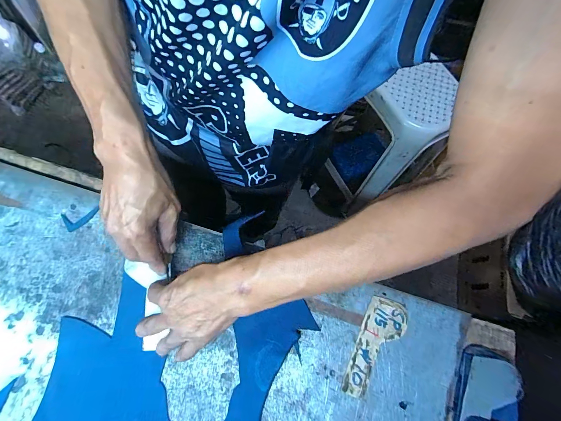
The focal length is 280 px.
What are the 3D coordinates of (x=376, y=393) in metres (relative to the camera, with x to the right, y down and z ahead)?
(0.122, 0.234, 0.354)

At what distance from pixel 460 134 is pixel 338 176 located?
1109mm

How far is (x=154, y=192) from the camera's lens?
0.290m

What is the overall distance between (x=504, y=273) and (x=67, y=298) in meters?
1.335

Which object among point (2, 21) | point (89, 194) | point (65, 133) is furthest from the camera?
point (65, 133)

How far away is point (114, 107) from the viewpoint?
27.1 cm

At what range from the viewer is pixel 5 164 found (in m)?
0.385

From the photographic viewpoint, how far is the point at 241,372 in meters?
0.353

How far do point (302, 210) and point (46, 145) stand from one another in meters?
1.335

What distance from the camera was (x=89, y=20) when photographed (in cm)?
26.2

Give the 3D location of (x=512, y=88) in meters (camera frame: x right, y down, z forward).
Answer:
(0.124, -0.066, 0.149)

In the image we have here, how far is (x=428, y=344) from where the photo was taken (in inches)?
14.54

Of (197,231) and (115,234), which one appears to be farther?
(197,231)

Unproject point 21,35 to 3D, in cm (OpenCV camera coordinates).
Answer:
(-114.4, -77.3, 122.2)

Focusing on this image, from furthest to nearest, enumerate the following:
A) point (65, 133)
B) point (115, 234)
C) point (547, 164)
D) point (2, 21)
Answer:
1. point (65, 133)
2. point (2, 21)
3. point (115, 234)
4. point (547, 164)

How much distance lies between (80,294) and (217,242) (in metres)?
0.186

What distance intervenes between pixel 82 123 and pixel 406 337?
1764 millimetres

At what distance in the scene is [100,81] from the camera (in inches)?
10.61

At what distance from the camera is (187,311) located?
28.5 cm

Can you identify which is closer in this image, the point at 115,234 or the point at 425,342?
the point at 115,234

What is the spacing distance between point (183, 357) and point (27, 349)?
8.25 inches

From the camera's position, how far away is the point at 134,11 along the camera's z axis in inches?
11.27

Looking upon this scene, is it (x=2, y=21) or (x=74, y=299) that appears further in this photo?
(x=2, y=21)
